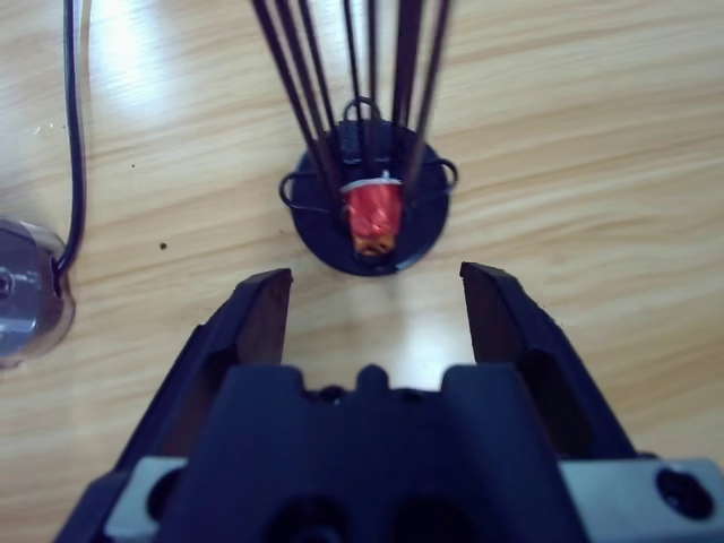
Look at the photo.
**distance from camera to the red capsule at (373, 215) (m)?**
0.181

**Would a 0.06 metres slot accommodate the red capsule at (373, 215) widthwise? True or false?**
True

